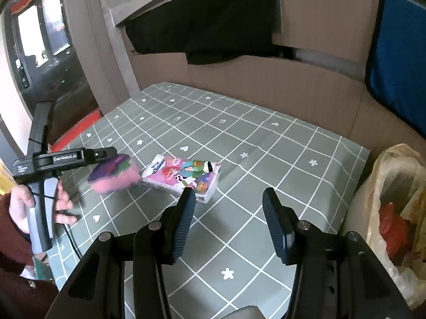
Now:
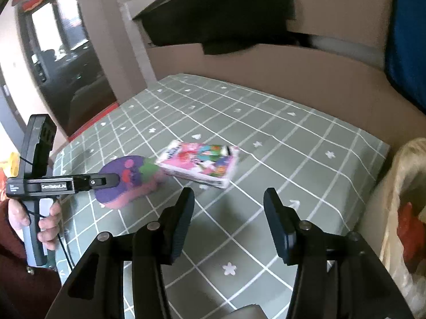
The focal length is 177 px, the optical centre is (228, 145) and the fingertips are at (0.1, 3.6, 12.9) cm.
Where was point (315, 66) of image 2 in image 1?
[299, 78]
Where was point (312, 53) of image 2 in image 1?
[296, 66]
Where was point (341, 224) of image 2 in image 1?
[327, 226]
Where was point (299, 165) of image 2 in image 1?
[285, 174]
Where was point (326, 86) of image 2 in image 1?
[309, 97]
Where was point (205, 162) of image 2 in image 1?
[187, 178]
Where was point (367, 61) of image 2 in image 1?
[349, 74]
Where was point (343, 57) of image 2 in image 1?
[325, 70]
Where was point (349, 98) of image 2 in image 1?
[331, 108]
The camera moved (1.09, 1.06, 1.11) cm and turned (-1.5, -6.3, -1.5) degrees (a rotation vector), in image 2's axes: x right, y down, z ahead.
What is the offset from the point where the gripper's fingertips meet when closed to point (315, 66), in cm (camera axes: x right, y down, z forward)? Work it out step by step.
Match in image 1: (299, 78)
Lens distortion: too large to triangulate
Depth ≈ 25.1 cm
Right of the camera ≈ 14.8 cm
Down from the camera ≈ -13.5 cm
From the fingertips = (right, down, depth) - fingertips = (14.8, -13.5, 25.1) - (0.1, 3.6, 12.9) = (14.7, -17.1, 12.2) cm
Between the fingers? no
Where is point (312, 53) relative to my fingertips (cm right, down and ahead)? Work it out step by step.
Match in image 1: (296, 66)
Lens distortion: too large to triangulate
Depth ≈ 24.1 cm
Right of the camera ≈ 14.1 cm
Down from the camera ≈ -15.2 cm
From the fingertips = (right, down, depth) - fingertips = (14.1, -15.2, 24.1) - (0.1, 3.6, 12.9) = (14.0, -18.8, 11.2) cm
Between the fingers? no
